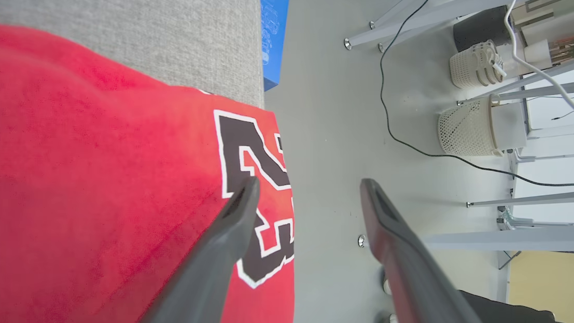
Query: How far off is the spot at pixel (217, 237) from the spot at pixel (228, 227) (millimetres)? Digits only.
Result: 5
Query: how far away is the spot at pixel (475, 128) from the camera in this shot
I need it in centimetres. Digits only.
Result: 123.0
